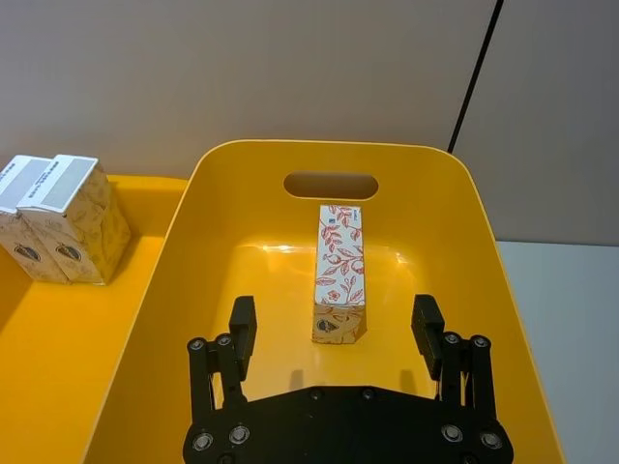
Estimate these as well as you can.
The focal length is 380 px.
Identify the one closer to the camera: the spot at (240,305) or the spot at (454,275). the spot at (240,305)
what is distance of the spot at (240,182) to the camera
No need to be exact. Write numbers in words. thirty-two centimetres
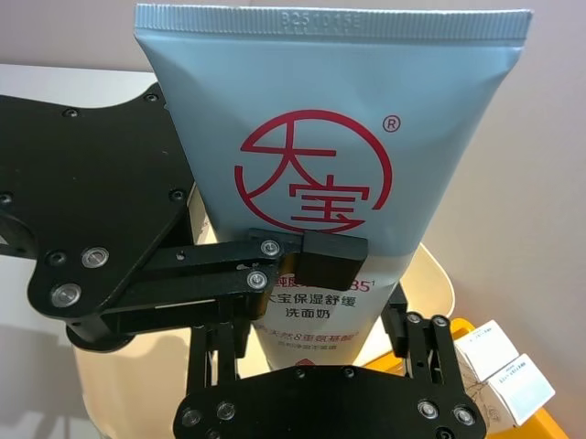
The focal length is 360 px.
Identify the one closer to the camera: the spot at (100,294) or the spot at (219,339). the spot at (100,294)
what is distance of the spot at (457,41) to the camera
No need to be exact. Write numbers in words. six centimetres
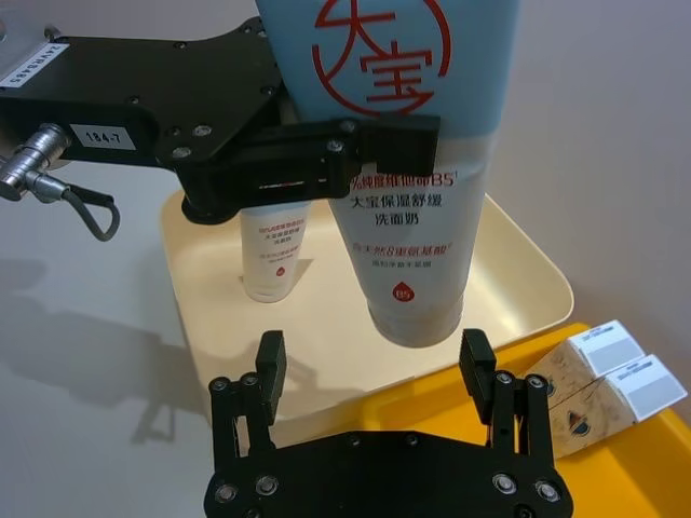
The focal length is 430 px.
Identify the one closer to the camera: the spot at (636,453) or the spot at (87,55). the spot at (87,55)
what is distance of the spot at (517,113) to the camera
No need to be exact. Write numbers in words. forty-three centimetres
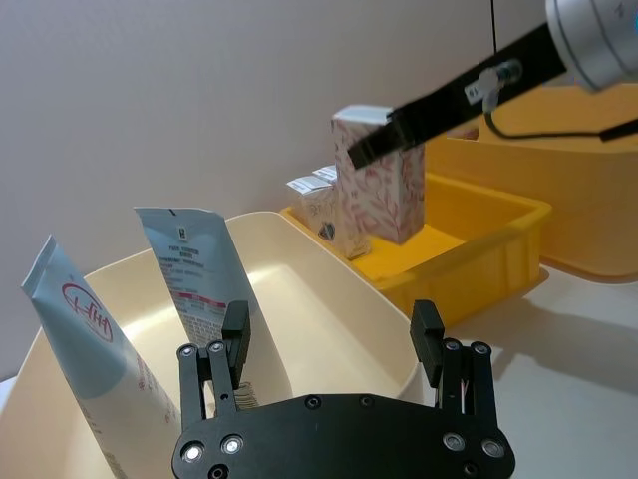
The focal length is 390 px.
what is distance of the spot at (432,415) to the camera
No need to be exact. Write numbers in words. twelve centimetres
